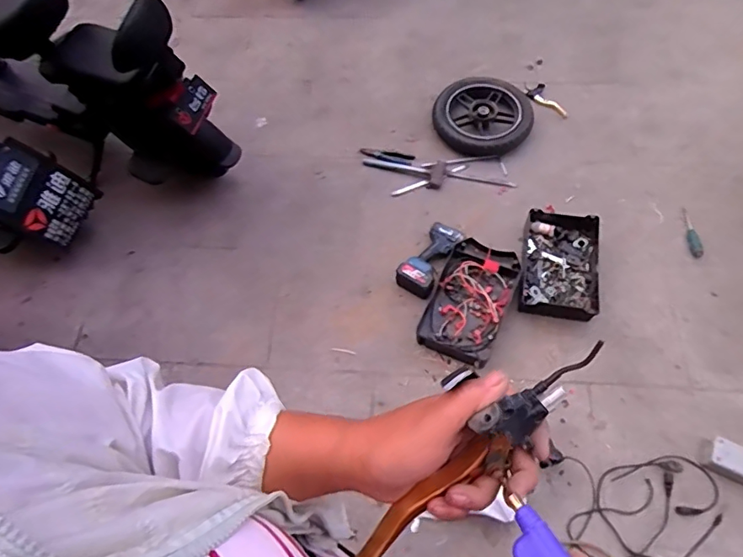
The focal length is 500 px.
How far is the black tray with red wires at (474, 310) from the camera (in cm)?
145.0
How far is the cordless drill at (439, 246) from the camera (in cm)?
151.0
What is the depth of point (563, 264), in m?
1.47
